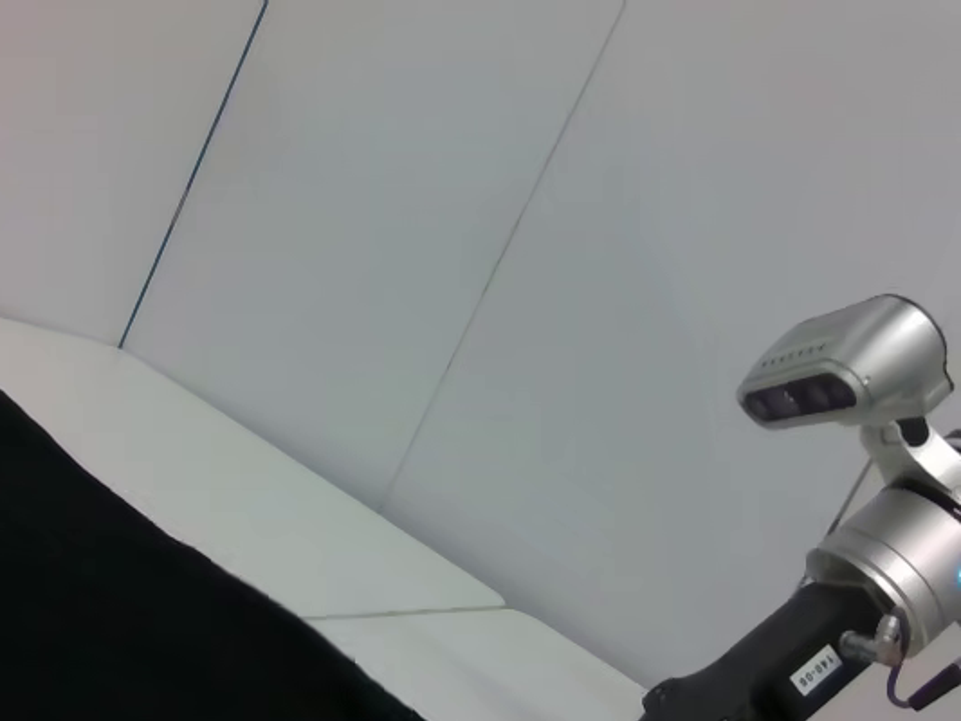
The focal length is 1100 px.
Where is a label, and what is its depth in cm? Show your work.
Position in the image: (823, 666)
Endpoints: (797, 686), (836, 653)
Span in pixels = √((836 − 797)² + (686 − 653)²) = 51 px
Physical span ≈ 2.5 cm
Distance = focal length × physical span / span in pixels = 1100 × 2.5 / 51 = 53.9 cm
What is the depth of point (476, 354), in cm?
108.2
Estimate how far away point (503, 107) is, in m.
1.073
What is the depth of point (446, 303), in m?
1.099
